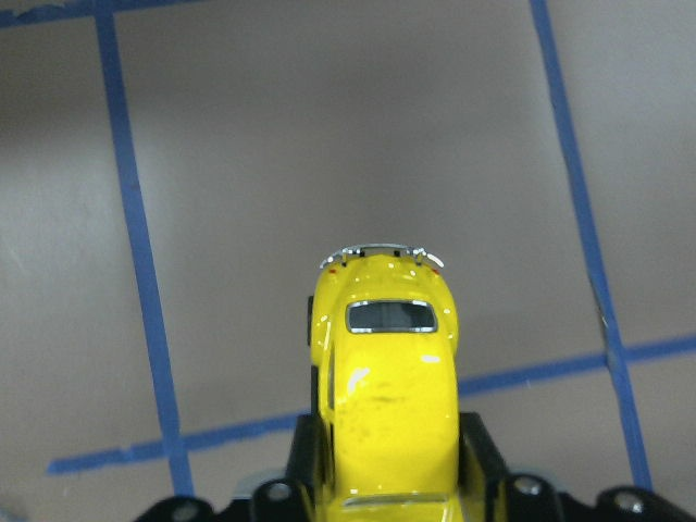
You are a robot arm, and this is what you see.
How far is the spot at pixel x=127, y=30 from where the picture was taken (cm)? No need to be exact. Tell me briefly.
Answer: Close to 27 cm.
Distance of the spot at pixel x=271, y=202 from the lens (cm)? No need to be exact. Tell me briefly.
Answer: 27 cm.
If I'm looking through this camera, how far away is the spot at pixel x=183, y=305 (cm)? No need to be exact. Tell me briefly.
Answer: About 27 cm from the camera.
In three-dimensional space, how far apart are the spot at pixel x=237, y=328 and the spot at pixel x=183, y=305 (cm)? No need to be exact. Tell me briefly.
Answer: That's roughly 3 cm.
How far away does the spot at pixel x=187, y=488 sit from the point where this was shot (cm)? No need to be exact. Tell me briefly.
Answer: Looks like 26 cm.
